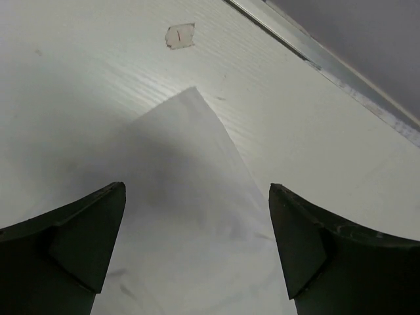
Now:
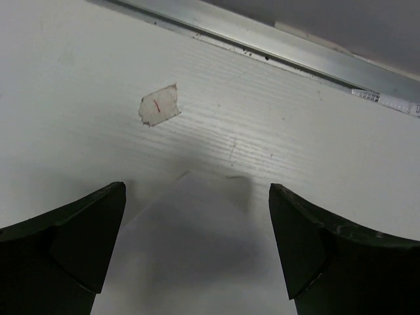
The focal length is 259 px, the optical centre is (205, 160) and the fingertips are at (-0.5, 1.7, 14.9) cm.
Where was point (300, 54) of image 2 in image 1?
[278, 28]
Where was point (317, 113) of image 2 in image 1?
[281, 69]
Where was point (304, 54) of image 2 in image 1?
[281, 28]
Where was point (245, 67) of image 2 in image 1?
[242, 24]
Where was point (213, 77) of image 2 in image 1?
[220, 25]
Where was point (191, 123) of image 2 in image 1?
[200, 55]
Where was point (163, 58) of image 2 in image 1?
[189, 2]
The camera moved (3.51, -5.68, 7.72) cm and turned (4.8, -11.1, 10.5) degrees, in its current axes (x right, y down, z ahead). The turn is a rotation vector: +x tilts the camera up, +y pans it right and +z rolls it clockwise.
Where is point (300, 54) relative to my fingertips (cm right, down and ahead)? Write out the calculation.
In image 1: (278, 28)
Lens distortion: small, but the shift is too small to rely on once the turn is undone
Estimated depth ~ 17.3 cm
Right of the camera = (x - centre x) * depth / focal length = (300 - 205) * 17.3 / 259 = 6.3 cm
Down from the camera = (y - centre y) * depth / focal length = (54 - 160) * 17.3 / 259 = -7.1 cm
Offset = (right, down, depth) - fingertips = (6.3, -7.1, 17.3) - (-0.5, 1.7, 14.9) = (6.8, -8.8, 2.4) cm
If I closed now, would that point be between the fingertips? no
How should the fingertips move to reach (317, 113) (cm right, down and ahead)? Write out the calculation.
In image 1: (281, 69)
Lens distortion: small
Corrected for the turn = (281, 69) rotated by (-4.8, 11.1, -10.5) degrees = (319, 70)
Disparity in y = 70 - 113 = -43 px
Pixels from centre = 70 - 160 = -90 px
Depth = (focal length * move down - pixels from centre * move ahead) / disparity = (259 * (-5.68) - (-90) * 7.72) / (-43) = (-1471.12 - (-694.8)) / (-43) = -776.32 / (-43) = 18.1 cm
Right of the camera = (x - centre x) * depth / focal length = (317 - 205) * 18.1 / 259 = 7.8 cm
Down from the camera = (y - centre y) * depth / focal length = (113 - 160) * 18.1 / 259 = -3.3 cm
Offset = (right, down, depth) - fingertips = (7.8, -3.3, 18.1) - (-0.5, 1.7, 14.9) = (8.3, -5.0, 3.2) cm
If I closed now, would that point be between the fingertips? no
